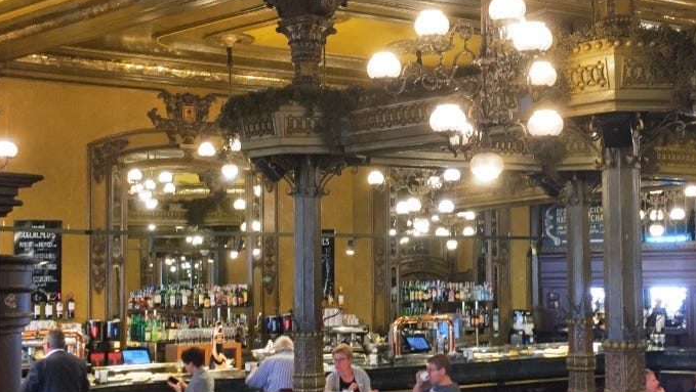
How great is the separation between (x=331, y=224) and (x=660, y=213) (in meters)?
5.15

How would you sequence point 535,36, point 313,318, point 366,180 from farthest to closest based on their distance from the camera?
1. point 366,180
2. point 313,318
3. point 535,36

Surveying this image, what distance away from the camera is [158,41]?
1255 centimetres

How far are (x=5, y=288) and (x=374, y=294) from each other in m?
12.9

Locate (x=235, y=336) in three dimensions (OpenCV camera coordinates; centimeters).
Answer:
(-159, 198, 1407)

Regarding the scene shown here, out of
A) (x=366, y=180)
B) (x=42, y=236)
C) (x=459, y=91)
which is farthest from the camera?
(x=366, y=180)

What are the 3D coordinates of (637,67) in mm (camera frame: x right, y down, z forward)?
(1654, -740, 5633)

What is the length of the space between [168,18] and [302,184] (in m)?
4.29

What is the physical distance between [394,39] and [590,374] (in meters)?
4.62

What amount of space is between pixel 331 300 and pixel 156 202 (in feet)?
12.3

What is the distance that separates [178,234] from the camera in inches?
470

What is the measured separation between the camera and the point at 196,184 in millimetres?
17290

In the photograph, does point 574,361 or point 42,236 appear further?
point 42,236

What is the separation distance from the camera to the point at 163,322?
13800mm

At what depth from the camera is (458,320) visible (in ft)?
50.9

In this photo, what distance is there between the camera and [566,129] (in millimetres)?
6405

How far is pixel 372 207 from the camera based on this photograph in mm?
16074

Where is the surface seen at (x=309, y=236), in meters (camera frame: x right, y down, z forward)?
(-0.31, 0.33, 7.88)

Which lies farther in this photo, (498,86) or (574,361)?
(574,361)

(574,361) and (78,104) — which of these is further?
(78,104)

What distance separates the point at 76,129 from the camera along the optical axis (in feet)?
44.1

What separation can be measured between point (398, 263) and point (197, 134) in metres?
4.37

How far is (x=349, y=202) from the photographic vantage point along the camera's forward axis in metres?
15.9
